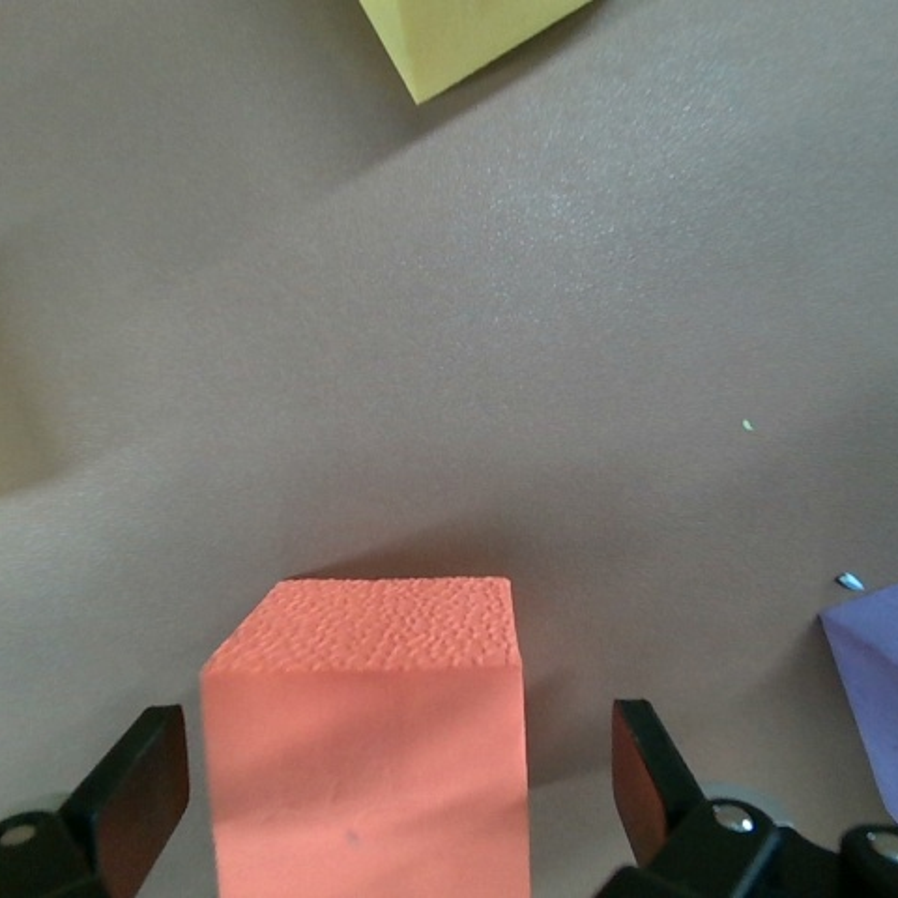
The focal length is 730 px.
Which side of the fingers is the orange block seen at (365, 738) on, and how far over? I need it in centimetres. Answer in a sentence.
Laterally, the orange block seen at (365, 738) lies away from the gripper tips by 0.4 centimetres left.

